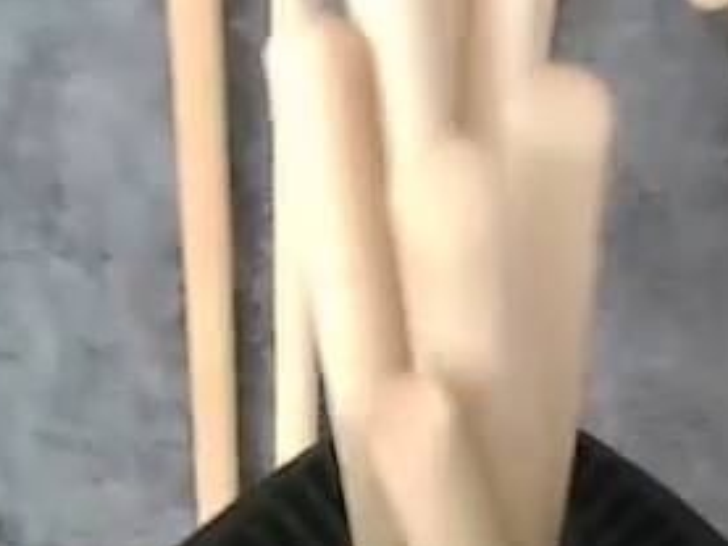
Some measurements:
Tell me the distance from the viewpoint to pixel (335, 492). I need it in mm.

Its depth is about 116 mm.

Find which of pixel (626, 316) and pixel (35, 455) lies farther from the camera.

That would be pixel (35, 455).

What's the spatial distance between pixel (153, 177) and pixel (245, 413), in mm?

Best guess: 36 mm.

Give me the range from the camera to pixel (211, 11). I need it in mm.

139 mm or so.

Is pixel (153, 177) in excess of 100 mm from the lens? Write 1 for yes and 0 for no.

1

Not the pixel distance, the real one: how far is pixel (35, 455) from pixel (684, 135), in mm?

I get 101 mm.

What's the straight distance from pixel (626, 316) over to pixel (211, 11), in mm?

It's about 64 mm.

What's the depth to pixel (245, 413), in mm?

The depth is 169 mm.

